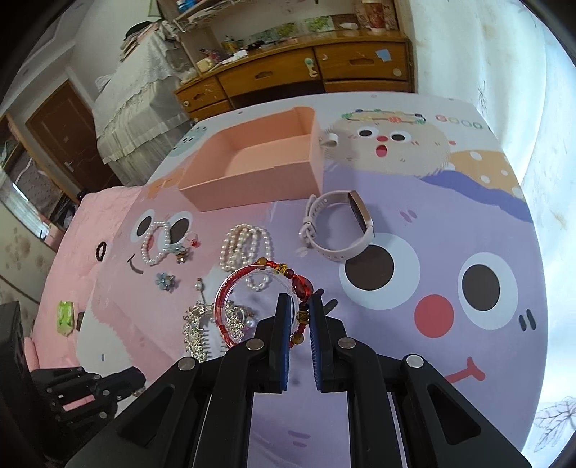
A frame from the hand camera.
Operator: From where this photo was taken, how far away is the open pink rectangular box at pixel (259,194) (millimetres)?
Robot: Somewhere near 233 mm.
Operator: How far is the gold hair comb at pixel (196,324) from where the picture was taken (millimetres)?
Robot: It's about 187 mm away.
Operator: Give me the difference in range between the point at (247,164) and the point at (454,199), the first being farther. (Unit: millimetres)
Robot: The gap is 115 mm.
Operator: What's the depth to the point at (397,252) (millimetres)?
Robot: Maybe 172 mm.
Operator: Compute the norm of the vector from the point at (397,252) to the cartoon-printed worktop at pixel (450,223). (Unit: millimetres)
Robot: It's about 63 mm.
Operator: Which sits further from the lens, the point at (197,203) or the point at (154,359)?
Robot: The point at (197,203), it's more distant.
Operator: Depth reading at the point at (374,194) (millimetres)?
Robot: About 207 mm.
